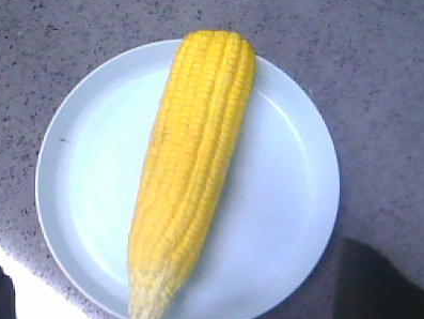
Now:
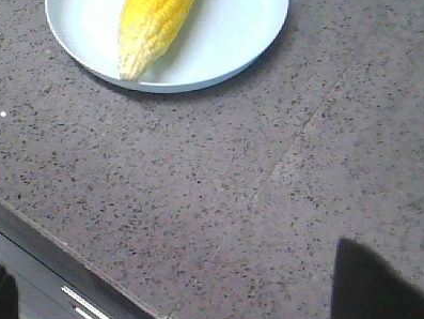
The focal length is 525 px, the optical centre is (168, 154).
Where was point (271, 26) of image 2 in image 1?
[315, 227]
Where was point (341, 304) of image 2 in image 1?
on the gripper
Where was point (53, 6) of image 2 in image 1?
[46, 189]
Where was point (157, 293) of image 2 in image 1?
out of view
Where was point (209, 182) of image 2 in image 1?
out of view
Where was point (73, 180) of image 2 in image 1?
out of view
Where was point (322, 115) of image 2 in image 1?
out of view
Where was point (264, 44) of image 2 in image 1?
[305, 264]
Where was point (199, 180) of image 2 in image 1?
out of view
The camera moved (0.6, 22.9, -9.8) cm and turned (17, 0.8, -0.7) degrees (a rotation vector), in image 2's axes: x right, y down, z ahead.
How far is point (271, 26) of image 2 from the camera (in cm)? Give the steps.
In image 1: (315, 227)
Lens distortion: small
With the camera's turn undone = (315, 227) rotated by (-17, -0.8, 0.7) degrees = (318, 399)
Parallax in y = 399 - 26 = 373 px
Pixels from centre = 399 - 154 = 245 px
Depth = (focal length * move down - pixels from centre * move ahead) / parallax = (525 * 22.9 - 245 * (-9.8)) / 373 = (12022.5 - (-2401)) / 373 = 14423.5 / 373 = 38.7 cm
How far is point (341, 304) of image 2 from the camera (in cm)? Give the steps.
In image 1: it moves with the camera, so can't triangulate
Estimated depth: about 11.4 cm
